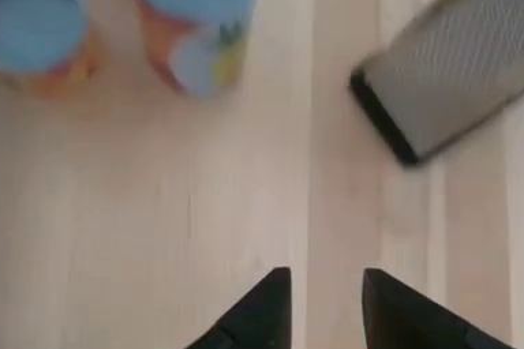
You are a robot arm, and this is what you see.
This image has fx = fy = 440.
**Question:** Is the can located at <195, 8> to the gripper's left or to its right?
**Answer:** Left

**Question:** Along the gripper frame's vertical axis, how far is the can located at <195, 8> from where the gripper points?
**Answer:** Up 7.7 centimeters

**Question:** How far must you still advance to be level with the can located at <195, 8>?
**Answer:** Approx. 12.8 centimeters

